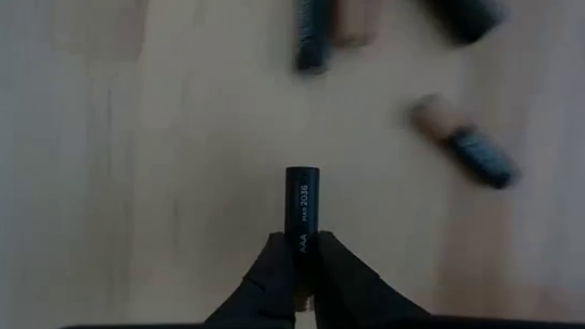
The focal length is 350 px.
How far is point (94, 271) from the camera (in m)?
0.12
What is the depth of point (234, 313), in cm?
6.1
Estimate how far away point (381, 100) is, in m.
0.12
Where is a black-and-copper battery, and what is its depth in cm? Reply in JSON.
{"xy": [442, 122], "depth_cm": 12.0}
